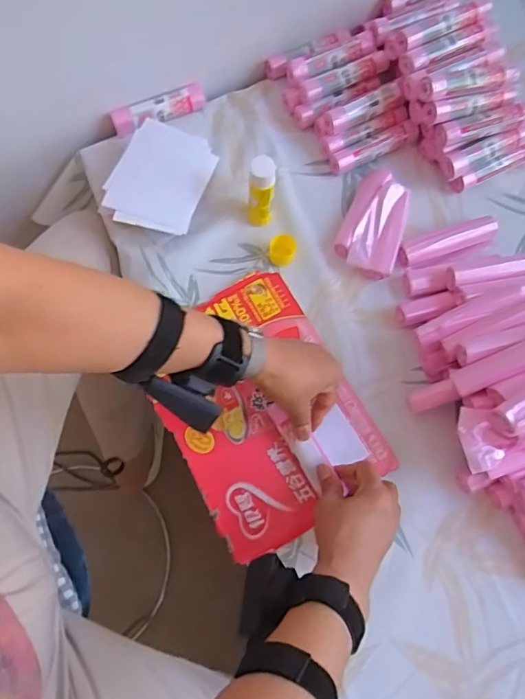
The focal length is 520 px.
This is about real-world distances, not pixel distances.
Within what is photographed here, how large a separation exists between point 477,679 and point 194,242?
56.2cm

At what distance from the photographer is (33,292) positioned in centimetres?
31.6

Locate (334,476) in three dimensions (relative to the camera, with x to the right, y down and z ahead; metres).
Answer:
(0.074, 0.131, 0.529)

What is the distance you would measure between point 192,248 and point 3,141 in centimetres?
25.1

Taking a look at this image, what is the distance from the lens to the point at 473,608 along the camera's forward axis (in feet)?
1.787

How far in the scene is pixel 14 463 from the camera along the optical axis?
20.20 inches

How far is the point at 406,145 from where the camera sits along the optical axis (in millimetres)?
673

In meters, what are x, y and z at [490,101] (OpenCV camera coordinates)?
(0.274, -0.297, 0.619)

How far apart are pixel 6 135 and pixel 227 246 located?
0.284 metres

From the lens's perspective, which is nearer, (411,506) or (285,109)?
(411,506)

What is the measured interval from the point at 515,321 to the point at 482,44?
34.9cm

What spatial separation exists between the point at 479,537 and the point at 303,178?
472mm

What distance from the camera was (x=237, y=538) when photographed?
0.538 metres

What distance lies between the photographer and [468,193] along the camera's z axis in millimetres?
669

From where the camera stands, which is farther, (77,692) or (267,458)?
(267,458)

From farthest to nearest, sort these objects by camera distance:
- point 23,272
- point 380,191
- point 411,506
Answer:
1. point 380,191
2. point 411,506
3. point 23,272

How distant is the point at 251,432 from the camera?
0.571 m

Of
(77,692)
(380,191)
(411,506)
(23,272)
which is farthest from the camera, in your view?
(380,191)

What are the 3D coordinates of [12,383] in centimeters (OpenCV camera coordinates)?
(-25.1, 3.4, 51.7)

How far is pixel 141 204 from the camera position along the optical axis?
0.588m

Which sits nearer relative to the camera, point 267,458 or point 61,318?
point 61,318

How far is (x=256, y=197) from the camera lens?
579mm

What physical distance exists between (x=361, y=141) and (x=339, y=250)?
0.492ft
